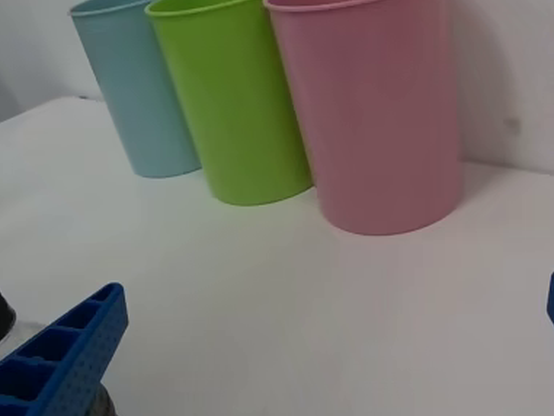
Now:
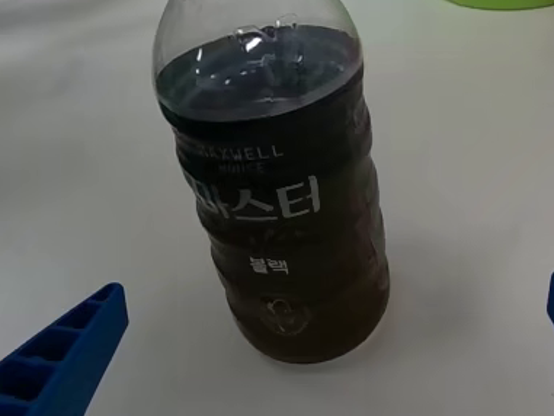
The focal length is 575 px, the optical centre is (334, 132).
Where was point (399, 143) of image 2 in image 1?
[175, 364]
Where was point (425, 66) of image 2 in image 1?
[198, 278]
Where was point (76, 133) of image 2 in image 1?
out of view
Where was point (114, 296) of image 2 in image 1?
on the gripper
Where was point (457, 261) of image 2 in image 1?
out of view
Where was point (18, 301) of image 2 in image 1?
out of view
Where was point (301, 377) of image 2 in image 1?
out of view
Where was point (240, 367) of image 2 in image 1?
out of view
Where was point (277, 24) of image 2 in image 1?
hidden
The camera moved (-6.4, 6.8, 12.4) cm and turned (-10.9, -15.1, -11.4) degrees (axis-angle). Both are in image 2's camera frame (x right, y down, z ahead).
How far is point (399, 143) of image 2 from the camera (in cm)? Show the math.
Same point in image 1: (175, 364)
Lens distortion: small
With the camera's turn undone = (175, 364) rotated by (10.9, 15.1, 11.4) degrees = (306, 220)
Parallax in x = 306 - 399 = -93 px
Pixels from centre = 306 - 334 = -28 px
Depth = (focal length × move right - pixels from centre × move ahead) / parallax = (575 × (-6.4) - (-28) × 12.4) / (-93) = (-3680 - (-347.2)) / (-93) = -3332.8 / (-93) = 35.8 cm
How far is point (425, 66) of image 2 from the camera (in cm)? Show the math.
Same point in image 1: (198, 278)
Lens distortion: small
With the camera's turn undone = (198, 278) rotated by (10.9, 15.1, 11.4) degrees = (339, 150)
Parallax in x = 339 - 425 = -86 px
Pixels from centre = 339 - 334 = 5 px
Depth = (focal length × move right - pixels from centre × move ahead) / parallax = (575 × (-6.4) - 5 × 12.4) / (-86) = (-3680 - 62) / (-86) = -3742 / (-86) = 43.5 cm
